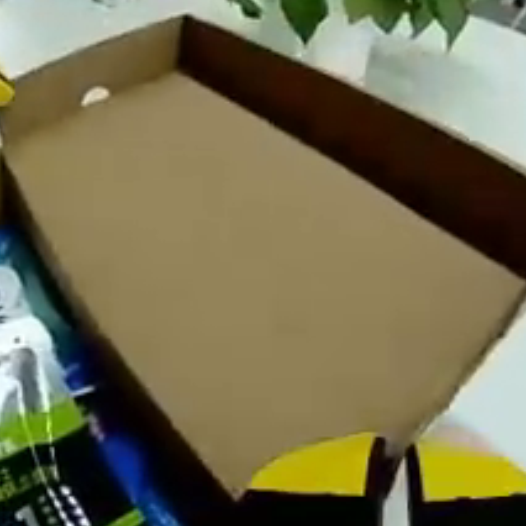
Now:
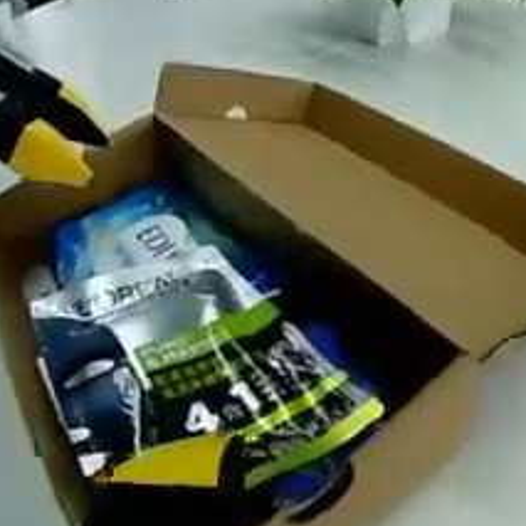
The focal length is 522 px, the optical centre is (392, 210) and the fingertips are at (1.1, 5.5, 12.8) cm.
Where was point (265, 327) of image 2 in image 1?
[67, 435]
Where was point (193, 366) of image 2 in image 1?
out of view
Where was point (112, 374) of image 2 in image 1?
out of view
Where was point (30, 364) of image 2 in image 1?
out of view
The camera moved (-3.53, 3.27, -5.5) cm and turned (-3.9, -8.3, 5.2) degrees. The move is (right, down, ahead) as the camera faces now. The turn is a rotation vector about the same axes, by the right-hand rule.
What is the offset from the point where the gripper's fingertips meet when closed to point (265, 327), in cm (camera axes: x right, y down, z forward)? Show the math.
Match in image 1: (67, 435)
Lens distortion: too large to triangulate
Depth by eye ≈ 24.1 cm
Right of the camera ≈ -6.1 cm
Down from the camera ≈ 5.6 cm
Offset = (right, down, depth) − fingertips = (-6.1, 5.6, 24.1) − (1.1, 5.5, 12.8) = (-7.2, 0.1, 11.3) cm
If I closed now, would that point be between the fingertips? no
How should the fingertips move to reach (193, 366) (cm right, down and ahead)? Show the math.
Match in image 1: out of view, so can't triangulate
Depth by eye ≈ 21.3 cm
Right of the camera ≈ -8.9 cm
Down from the camera ≈ 7.0 cm
Offset = (right, down, depth) − fingertips = (-8.9, 7.0, 21.3) − (1.1, 5.5, 12.8) = (-10.0, 1.5, 8.5) cm
If I closed now, would that point be between the fingertips? no
